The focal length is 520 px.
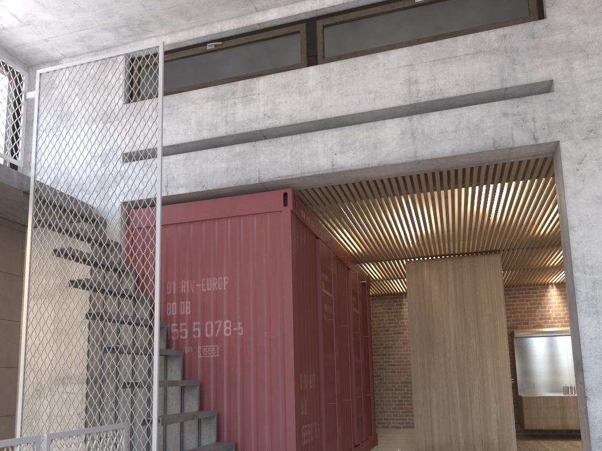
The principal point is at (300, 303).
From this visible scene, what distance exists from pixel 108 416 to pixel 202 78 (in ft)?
12.2

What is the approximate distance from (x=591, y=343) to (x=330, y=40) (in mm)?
3765

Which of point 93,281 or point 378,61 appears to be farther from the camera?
point 378,61

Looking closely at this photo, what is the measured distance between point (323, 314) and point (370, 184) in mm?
1618

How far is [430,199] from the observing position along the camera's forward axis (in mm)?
6434

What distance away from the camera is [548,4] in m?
4.53

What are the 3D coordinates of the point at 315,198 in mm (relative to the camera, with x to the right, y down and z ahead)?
(157, -1143, 5610)

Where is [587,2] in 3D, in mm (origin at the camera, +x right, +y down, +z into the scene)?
(2467, -2589, 4437)

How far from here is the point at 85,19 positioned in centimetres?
545

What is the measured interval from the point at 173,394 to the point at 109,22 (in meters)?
4.00

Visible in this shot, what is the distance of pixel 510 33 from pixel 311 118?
192 centimetres

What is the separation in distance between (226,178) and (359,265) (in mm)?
4398

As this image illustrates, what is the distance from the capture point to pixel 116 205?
5588 millimetres

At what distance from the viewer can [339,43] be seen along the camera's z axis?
5183 mm

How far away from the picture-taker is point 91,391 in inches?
211

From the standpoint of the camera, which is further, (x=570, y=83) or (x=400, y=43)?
(x=400, y=43)

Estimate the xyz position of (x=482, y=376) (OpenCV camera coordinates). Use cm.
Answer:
(280, 113, 794)

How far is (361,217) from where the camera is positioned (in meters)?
6.33

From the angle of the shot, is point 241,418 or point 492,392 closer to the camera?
point 241,418

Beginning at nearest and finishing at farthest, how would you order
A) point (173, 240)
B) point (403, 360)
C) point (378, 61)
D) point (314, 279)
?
1. point (378, 61)
2. point (173, 240)
3. point (314, 279)
4. point (403, 360)

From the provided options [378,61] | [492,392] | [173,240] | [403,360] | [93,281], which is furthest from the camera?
[403,360]

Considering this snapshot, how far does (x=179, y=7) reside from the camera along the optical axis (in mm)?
5308

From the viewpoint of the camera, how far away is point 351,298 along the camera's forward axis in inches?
308
